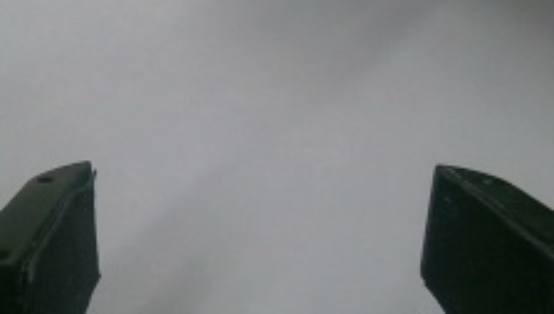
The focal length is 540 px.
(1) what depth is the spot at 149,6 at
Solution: ~22.0 centimetres
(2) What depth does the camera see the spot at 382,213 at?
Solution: ~20.1 centimetres
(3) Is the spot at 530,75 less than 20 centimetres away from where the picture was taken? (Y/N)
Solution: N
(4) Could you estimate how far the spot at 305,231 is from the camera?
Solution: ~18.5 centimetres
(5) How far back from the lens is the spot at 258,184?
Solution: ~18.9 centimetres
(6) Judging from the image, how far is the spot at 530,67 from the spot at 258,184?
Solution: ~17.0 centimetres
